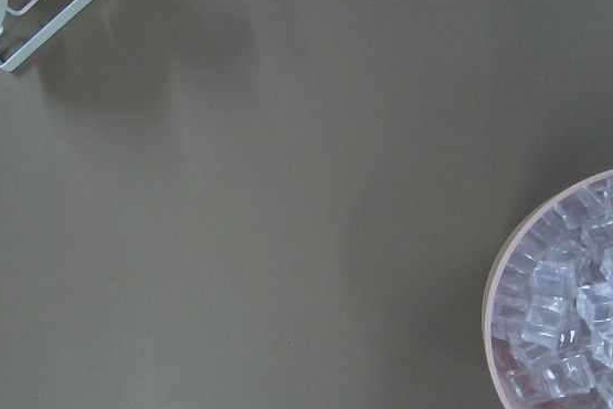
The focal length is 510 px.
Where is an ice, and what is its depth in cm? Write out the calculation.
Pixel: (569, 377)
Opposite edges: (548, 385), (591, 370)
Size in the image = sqrt((591 - 548)**2 + (385 - 370)**2) = 46 px
True size ~ 3.1 cm
Distance from the camera = focal length * true size / size in the image = 510 * 3.1 / 46 = 34.4 cm
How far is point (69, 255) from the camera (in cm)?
45.0
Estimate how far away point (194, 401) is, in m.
0.435
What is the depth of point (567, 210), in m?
0.315
